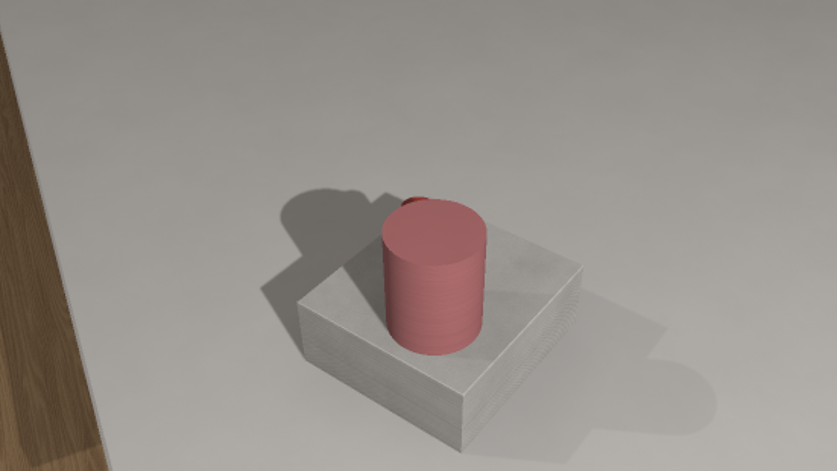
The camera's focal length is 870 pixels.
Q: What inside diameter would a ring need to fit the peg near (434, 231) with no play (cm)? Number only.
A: 5
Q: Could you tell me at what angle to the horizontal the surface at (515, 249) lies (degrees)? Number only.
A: 0
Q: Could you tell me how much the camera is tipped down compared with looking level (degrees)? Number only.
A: 39
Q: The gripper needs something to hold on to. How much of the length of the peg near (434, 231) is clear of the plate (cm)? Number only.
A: 6
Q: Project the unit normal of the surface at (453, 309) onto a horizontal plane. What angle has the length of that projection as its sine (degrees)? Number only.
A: 90
